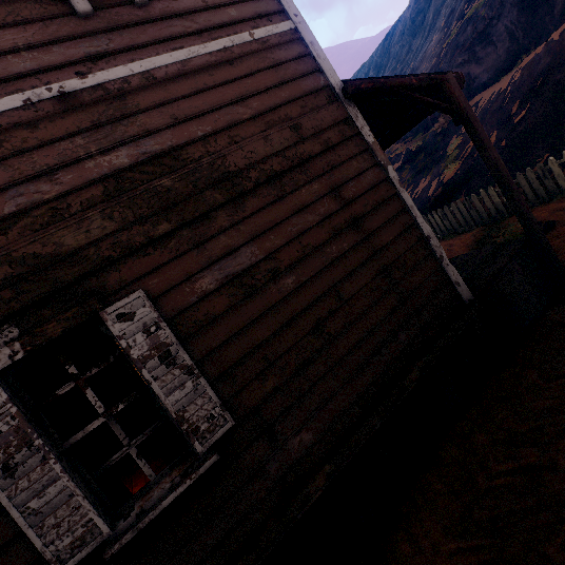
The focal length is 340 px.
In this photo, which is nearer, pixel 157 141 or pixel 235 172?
pixel 157 141

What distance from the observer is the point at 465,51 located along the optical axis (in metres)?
19.4

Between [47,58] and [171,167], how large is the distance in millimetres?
1279

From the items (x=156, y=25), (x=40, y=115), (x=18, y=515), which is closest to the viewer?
(x=18, y=515)

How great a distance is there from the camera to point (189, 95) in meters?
3.32

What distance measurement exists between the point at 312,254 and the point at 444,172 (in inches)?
566

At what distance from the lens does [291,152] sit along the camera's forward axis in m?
3.71

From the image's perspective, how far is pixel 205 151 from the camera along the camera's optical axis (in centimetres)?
328

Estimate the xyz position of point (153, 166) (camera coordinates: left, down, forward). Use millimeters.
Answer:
(1166, -1041, 3039)

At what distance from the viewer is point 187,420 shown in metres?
2.64

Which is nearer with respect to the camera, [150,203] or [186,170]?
[150,203]

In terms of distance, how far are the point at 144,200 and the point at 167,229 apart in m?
0.30

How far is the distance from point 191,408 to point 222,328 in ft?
2.35

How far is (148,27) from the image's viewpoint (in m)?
3.29

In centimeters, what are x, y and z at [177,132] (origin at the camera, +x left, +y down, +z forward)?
(99, -141, 320)

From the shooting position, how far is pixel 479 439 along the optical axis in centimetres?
356

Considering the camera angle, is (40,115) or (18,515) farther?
(40,115)

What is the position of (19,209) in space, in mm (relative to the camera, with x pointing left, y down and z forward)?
(1995, -550, 2513)

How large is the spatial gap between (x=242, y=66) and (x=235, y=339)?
2882mm

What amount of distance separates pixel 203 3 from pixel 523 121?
12.2 meters

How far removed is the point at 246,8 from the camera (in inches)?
151

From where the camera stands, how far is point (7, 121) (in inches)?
103

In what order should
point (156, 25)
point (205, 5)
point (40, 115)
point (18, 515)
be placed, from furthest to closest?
1. point (205, 5)
2. point (156, 25)
3. point (40, 115)
4. point (18, 515)
